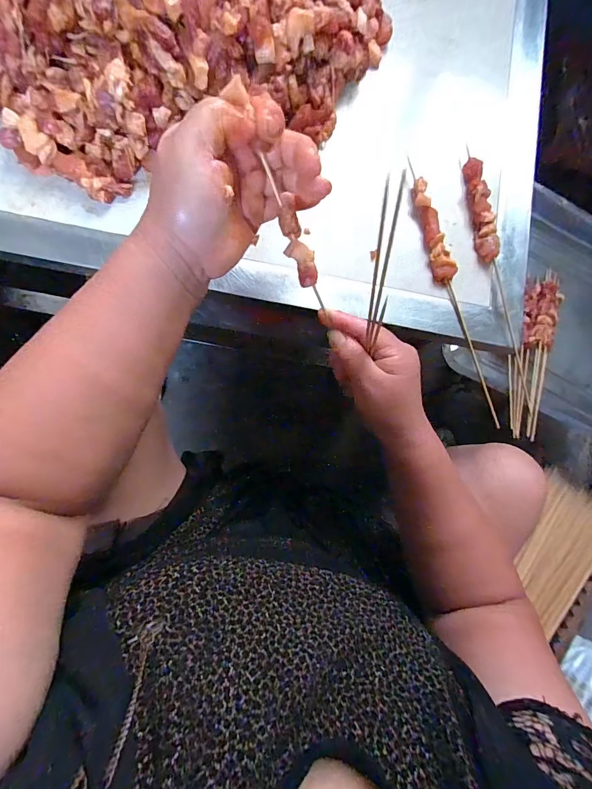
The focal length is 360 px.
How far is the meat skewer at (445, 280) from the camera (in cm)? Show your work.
Opposite edges: (407, 159), (496, 427)
True span ≈ 28.2 cm
Span in the image = √((496 - 407)² + (427 - 159)²) = 282 px
Depth = focal length · true span / span in the image = 360 · 28.2 / 282 = 36.0 cm
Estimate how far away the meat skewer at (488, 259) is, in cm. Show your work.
Opposite edges: (478, 159), (523, 392)
True span ≈ 24.1 cm
Span in the image = √((523 - 478)² + (392 - 159)²) = 237 px
Depth = focal length · true span / span in the image = 360 · 24.1 / 237 = 36.6 cm
